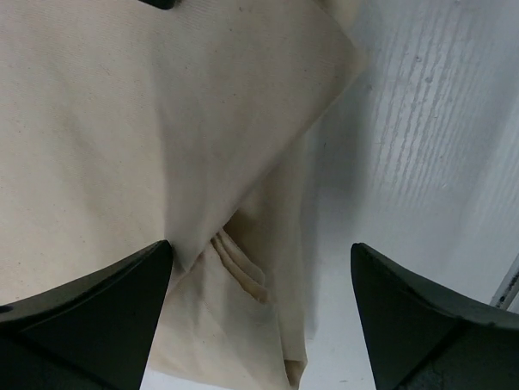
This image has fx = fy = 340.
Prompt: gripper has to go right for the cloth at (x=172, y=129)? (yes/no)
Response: no

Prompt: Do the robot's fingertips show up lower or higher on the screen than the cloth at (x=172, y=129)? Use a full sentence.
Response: The robot's fingertips are lower in the frame.

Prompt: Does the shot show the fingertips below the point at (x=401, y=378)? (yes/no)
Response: No.

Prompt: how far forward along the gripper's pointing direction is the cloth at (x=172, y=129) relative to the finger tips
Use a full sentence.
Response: For the fingertips to be even with the cloth at (x=172, y=129), the arm must advance 0.031 metres.

